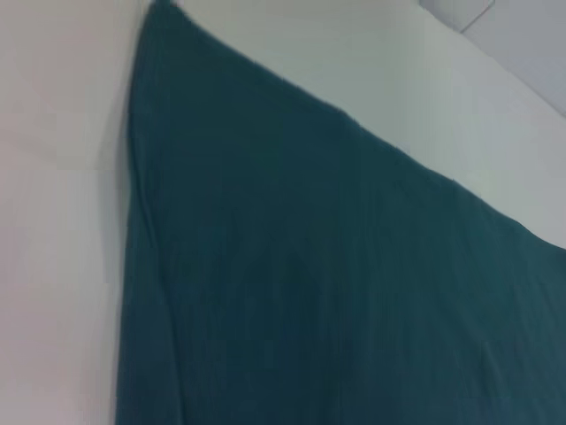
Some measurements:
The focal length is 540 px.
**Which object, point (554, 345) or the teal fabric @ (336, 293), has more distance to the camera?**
Point (554, 345).

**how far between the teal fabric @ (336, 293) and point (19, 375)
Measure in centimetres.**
Around 19.0 cm.

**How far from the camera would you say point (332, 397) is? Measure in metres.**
Around 0.294 m.

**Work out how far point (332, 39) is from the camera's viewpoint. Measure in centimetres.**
Around 54.3 cm.

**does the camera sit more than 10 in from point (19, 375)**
No.

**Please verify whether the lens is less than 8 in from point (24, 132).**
No.

